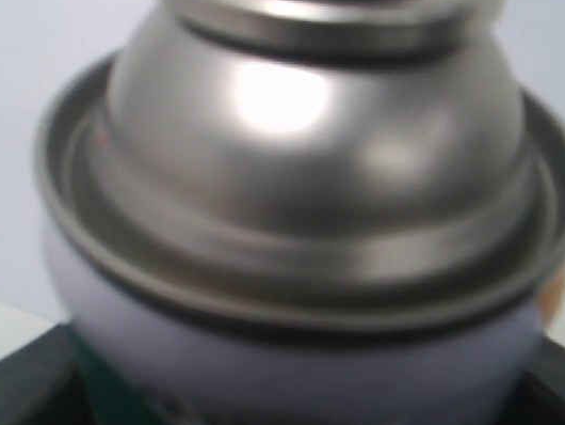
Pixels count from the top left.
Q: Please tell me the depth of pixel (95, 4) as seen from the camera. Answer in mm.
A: Its depth is about 139 millimeters.
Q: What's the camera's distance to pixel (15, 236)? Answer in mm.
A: Pixel (15, 236) sits about 179 millimeters away.
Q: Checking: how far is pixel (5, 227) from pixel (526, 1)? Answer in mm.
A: The distance is about 170 millimeters.
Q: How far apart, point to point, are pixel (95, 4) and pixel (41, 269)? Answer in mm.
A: Somewhere around 94 millimeters.
